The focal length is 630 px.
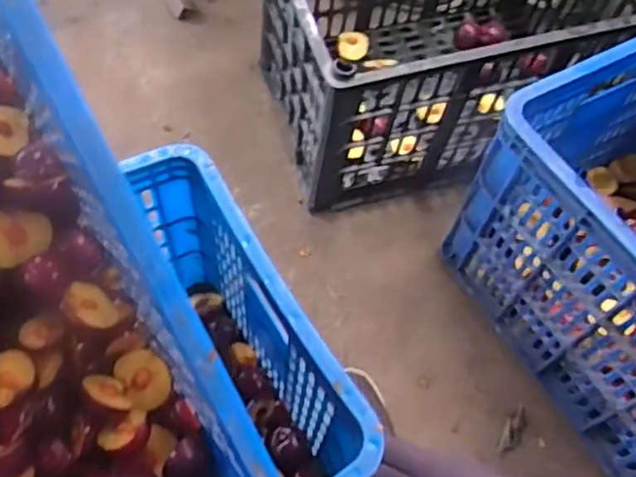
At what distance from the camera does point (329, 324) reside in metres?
0.928

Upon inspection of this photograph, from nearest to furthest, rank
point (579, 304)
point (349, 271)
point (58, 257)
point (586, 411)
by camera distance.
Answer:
point (58, 257) → point (579, 304) → point (586, 411) → point (349, 271)

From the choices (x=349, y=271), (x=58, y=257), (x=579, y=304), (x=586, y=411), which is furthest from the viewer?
(x=349, y=271)

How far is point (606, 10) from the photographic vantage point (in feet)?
3.270

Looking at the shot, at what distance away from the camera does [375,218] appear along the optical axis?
99.8cm

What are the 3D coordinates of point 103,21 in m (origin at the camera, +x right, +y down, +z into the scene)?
(-0.407, -0.412, 1.139)

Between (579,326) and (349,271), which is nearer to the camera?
(579,326)

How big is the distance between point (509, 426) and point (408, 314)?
0.190 m

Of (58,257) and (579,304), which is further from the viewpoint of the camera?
(579,304)

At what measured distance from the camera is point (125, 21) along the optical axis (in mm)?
1128

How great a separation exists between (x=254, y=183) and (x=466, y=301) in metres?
0.368

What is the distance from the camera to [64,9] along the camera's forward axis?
1.151m

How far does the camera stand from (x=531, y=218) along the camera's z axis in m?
0.758

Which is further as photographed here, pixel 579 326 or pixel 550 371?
pixel 550 371

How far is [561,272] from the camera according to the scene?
2.478 ft

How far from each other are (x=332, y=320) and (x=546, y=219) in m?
0.330

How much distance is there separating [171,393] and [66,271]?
0.471 ft

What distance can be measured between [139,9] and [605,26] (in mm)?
771

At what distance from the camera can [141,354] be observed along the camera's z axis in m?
0.554

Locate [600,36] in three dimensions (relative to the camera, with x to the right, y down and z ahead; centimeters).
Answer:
(32.7, -24.0, 80.8)

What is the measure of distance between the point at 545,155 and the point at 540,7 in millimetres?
559

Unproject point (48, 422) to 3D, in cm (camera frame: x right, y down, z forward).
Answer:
(-24.0, 16.4, 52.8)

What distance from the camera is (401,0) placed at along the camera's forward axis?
1097 millimetres
